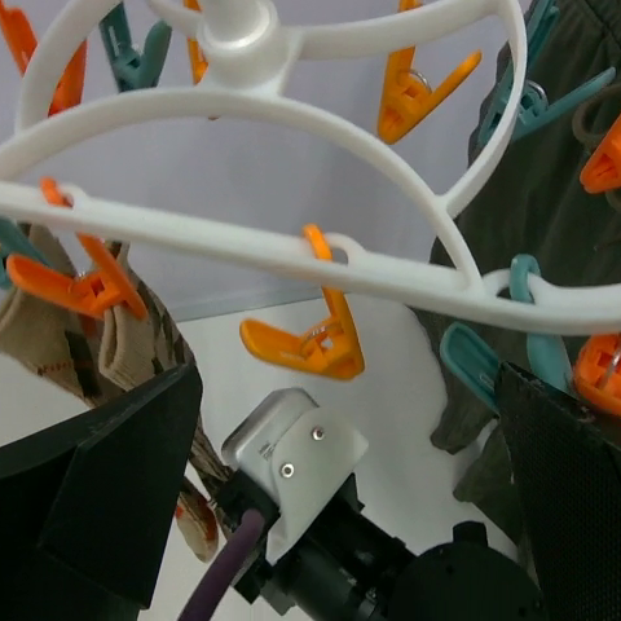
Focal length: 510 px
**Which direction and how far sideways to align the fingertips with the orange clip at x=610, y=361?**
Right: 64 millimetres.

